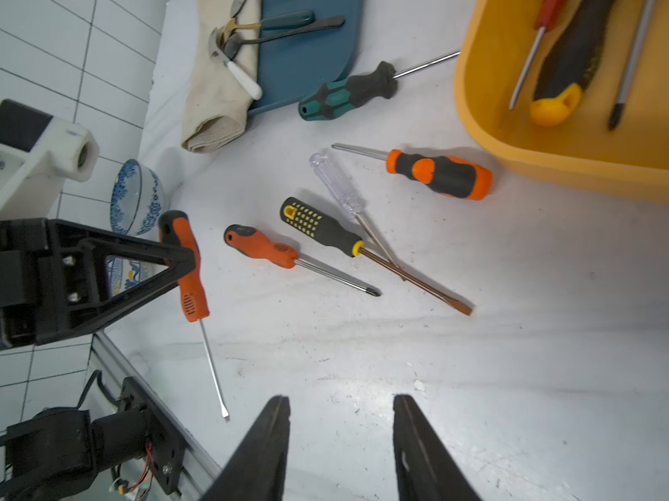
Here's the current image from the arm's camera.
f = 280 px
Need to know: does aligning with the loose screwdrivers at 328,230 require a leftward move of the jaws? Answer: Yes.
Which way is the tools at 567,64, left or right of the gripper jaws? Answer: For the tools at 567,64, it's right.
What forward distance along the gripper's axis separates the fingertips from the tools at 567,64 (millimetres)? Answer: 123 mm forward.
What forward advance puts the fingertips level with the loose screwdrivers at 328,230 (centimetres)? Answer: Approx. 16.9 cm.
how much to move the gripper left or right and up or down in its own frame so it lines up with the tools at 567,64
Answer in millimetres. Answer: Go 127 mm right and 105 mm up.
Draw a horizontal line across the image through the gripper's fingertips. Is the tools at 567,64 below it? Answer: No.
